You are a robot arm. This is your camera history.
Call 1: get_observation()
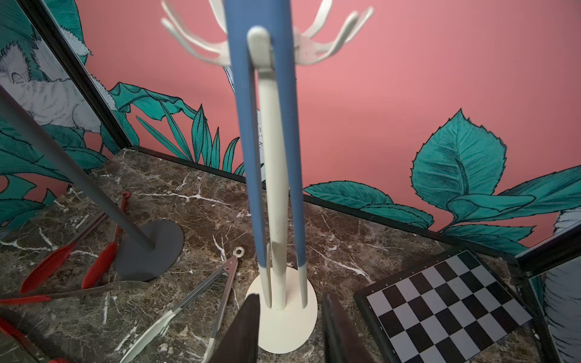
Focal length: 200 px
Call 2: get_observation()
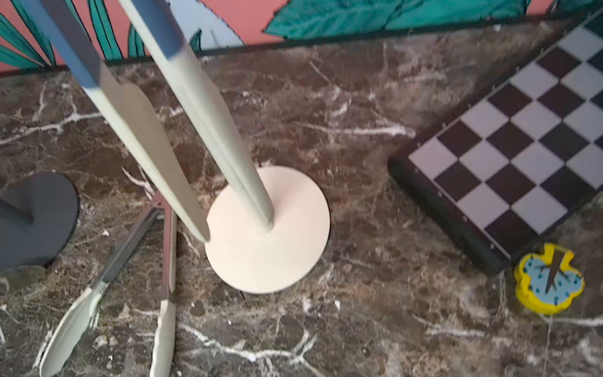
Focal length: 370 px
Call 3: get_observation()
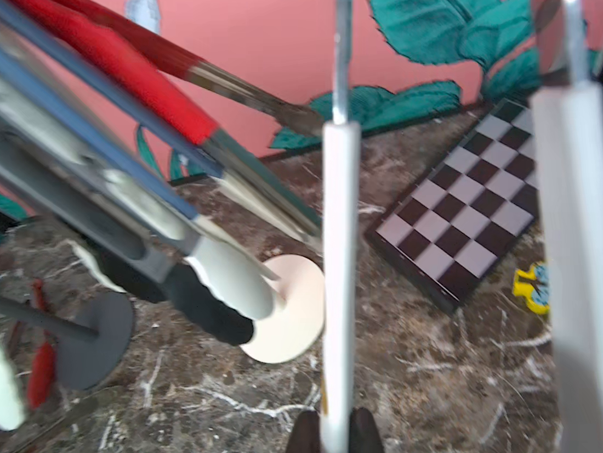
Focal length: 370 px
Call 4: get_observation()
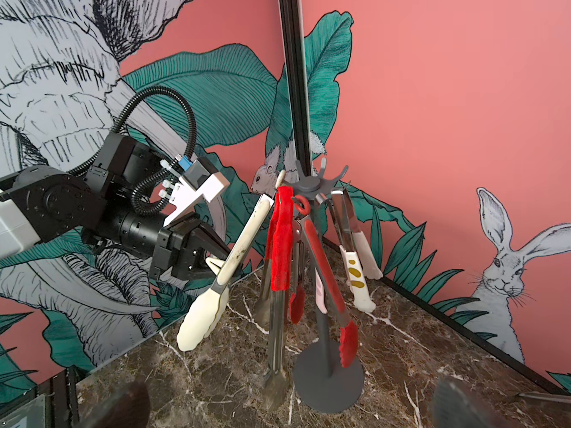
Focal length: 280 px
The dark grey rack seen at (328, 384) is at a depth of 21.2 inches.
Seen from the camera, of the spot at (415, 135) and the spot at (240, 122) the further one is the spot at (240, 122).
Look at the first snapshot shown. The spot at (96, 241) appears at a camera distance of 18.5 inches.
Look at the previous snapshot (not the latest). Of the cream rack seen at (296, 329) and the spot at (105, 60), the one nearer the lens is the spot at (105, 60).
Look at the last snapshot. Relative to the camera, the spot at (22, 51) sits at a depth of 17.3 inches.
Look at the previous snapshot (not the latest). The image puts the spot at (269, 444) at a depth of 16.8 inches.
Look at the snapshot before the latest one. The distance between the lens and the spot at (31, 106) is 7.4 inches.
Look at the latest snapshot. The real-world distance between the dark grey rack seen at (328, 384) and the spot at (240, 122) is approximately 22.6 inches.
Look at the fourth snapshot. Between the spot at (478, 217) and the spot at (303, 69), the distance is 20.0 inches.
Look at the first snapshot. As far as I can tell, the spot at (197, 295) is 15.6 inches from the camera.
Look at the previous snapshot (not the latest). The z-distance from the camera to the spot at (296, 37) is 20.6 inches.
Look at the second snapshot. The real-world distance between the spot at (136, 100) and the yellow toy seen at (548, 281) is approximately 13.2 inches.
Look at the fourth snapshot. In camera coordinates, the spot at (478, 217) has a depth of 20.6 inches.
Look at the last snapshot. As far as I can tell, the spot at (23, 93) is 17.9 inches from the camera.
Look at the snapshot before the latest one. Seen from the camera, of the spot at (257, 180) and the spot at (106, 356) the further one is the spot at (106, 356).
